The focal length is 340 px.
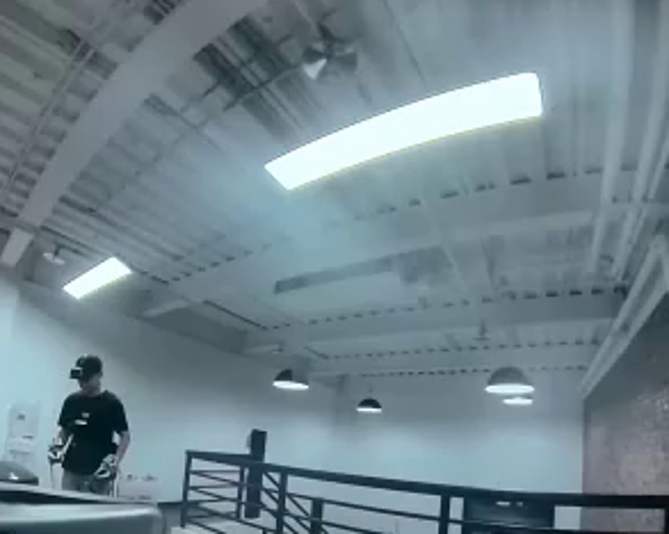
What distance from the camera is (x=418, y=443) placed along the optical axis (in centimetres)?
654.6

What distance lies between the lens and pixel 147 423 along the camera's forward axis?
13.412 feet

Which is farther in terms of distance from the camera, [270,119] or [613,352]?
[613,352]

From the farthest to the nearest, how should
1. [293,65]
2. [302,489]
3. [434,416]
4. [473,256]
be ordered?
[434,416] > [302,489] > [473,256] > [293,65]

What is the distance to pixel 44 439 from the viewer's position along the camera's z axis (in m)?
2.95

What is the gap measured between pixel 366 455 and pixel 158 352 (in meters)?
5.04

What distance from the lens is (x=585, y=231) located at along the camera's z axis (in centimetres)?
258.3

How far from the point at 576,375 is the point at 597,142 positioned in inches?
230.49

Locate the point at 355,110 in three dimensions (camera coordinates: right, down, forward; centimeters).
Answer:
(11.3, -93.0, 209.5)

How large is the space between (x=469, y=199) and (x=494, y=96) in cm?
135.0

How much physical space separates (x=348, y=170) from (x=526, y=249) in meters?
1.74

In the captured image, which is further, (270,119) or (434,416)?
(434,416)

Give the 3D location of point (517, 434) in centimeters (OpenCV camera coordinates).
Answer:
(370.3, 314.1, 576.3)

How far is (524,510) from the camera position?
5405 millimetres

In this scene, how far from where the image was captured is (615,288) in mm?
3271

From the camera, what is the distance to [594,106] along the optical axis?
1731 millimetres

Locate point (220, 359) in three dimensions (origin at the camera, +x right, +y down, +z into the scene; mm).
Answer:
(-1905, 1444, 5426)

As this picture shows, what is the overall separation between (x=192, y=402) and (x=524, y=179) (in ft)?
16.46

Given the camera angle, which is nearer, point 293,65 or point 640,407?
point 293,65

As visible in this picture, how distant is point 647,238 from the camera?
7.513 ft

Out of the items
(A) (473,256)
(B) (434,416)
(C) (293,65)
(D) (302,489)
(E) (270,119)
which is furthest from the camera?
(B) (434,416)

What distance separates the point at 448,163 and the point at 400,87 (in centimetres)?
66.0

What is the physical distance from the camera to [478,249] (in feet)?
10.20
